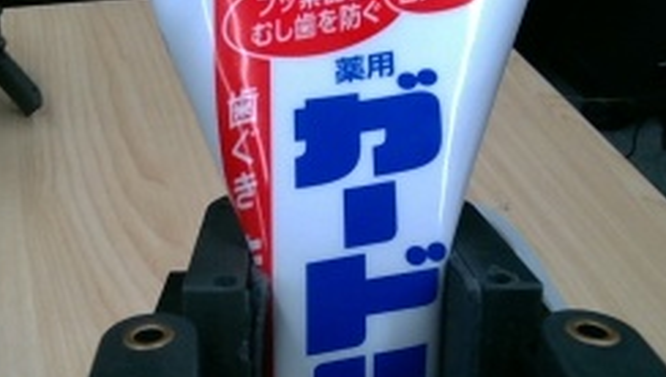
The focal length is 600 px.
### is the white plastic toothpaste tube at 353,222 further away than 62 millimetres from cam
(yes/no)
Yes.

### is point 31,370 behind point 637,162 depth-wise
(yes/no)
No.

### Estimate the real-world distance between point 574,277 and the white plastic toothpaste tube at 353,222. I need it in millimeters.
342

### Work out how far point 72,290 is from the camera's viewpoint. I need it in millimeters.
305

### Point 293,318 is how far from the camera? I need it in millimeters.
80

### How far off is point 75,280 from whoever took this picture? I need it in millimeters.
310

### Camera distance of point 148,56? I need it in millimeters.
453

